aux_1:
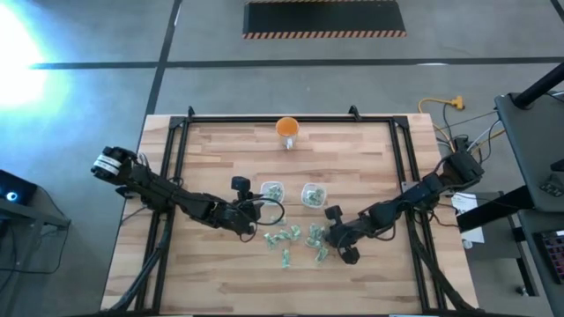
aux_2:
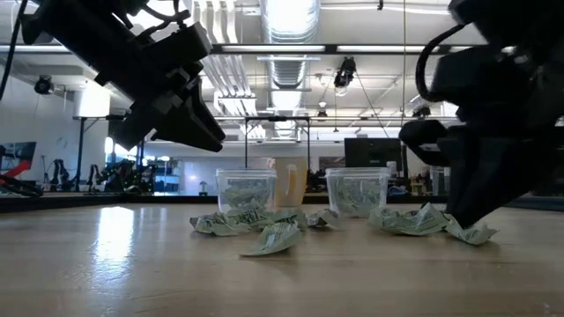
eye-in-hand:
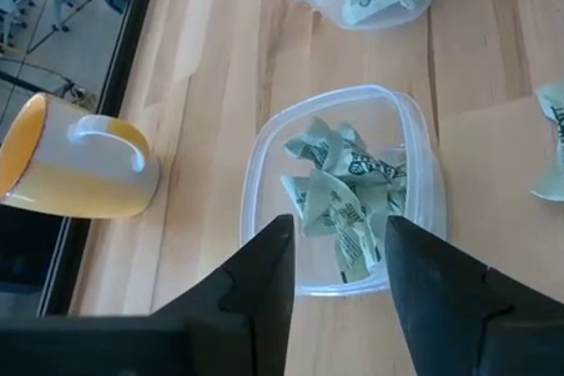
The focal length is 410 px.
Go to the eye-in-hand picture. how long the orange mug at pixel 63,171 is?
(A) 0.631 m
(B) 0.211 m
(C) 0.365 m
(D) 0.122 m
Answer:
(D)
